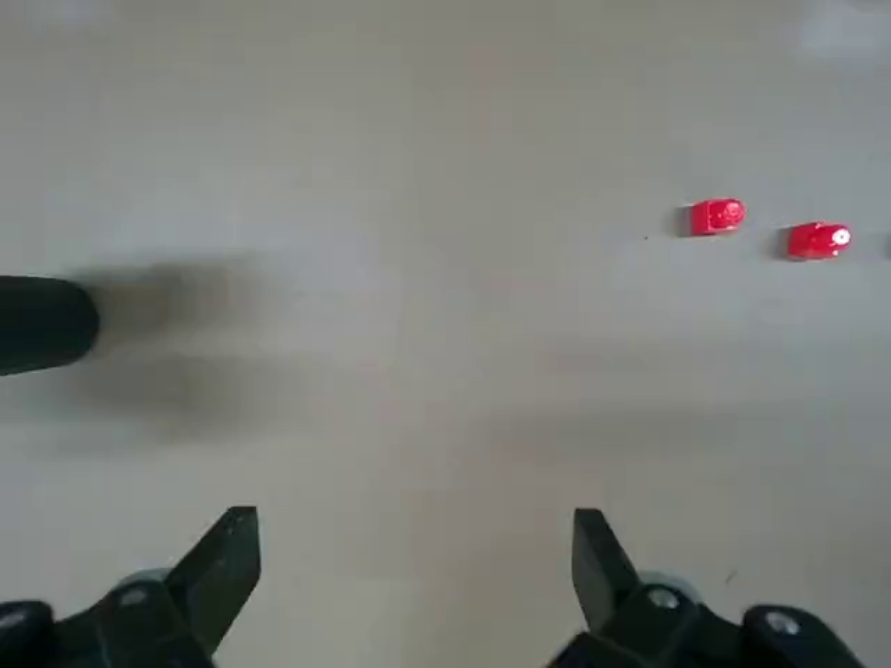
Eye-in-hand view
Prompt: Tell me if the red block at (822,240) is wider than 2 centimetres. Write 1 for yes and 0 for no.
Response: 1

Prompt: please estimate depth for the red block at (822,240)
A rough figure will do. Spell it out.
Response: Fifty-five centimetres.

